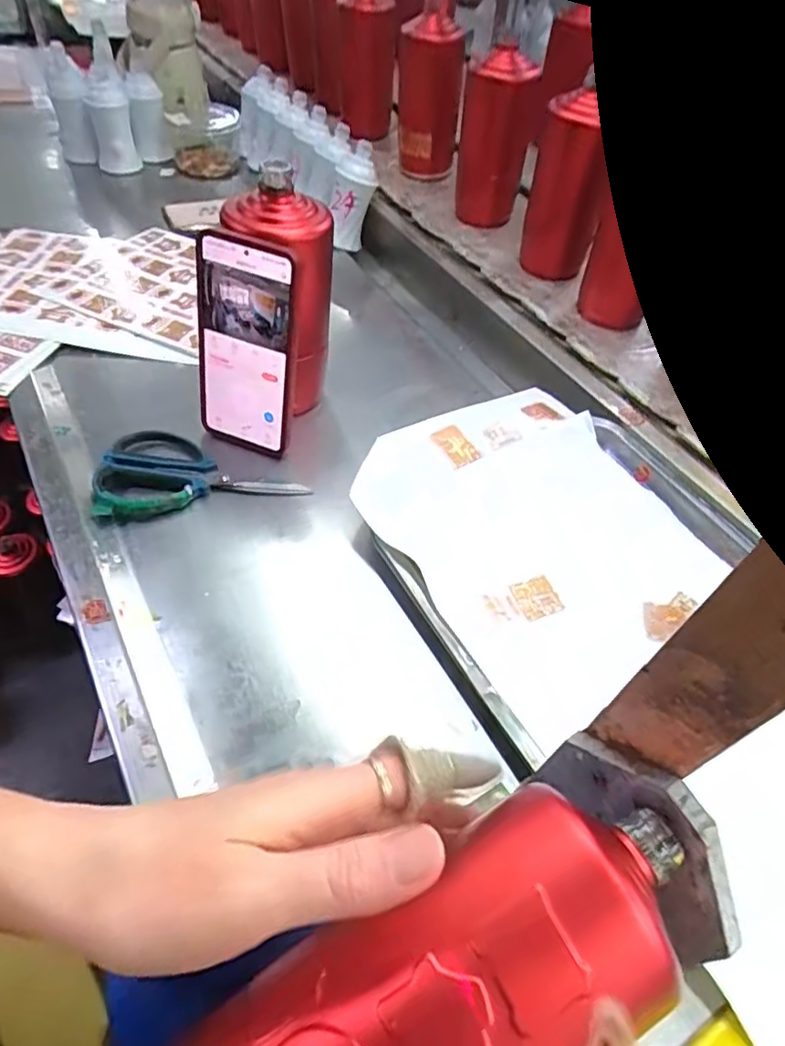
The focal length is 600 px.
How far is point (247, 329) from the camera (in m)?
0.467
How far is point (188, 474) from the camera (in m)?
0.484
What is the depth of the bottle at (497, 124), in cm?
75.7
